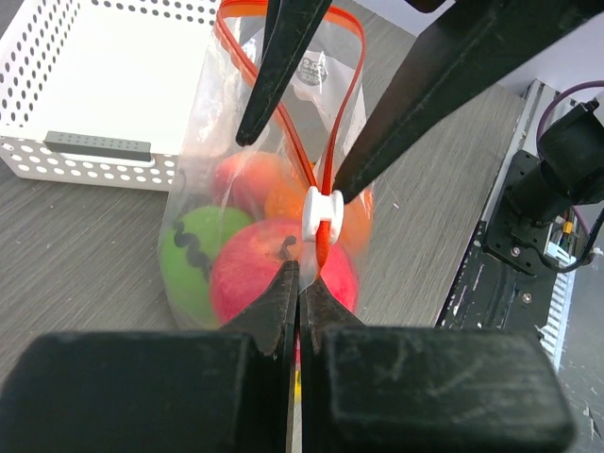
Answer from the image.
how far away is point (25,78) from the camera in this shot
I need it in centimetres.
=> about 36.0 cm
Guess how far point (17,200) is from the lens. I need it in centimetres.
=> about 34.5 cm
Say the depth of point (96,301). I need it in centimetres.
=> about 31.7 cm
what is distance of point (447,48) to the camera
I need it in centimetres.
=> about 9.5 cm
